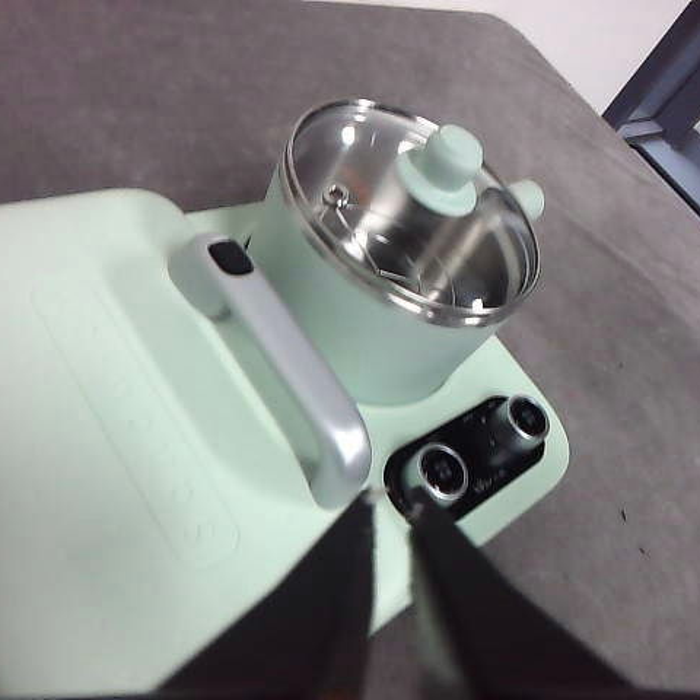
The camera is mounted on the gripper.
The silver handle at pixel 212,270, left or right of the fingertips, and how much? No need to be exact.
left by 3 in
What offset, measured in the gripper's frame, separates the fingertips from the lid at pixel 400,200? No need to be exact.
right by 0 in / up by 1 in / forward by 10 in
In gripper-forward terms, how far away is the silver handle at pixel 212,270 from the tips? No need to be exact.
approx. 7 in
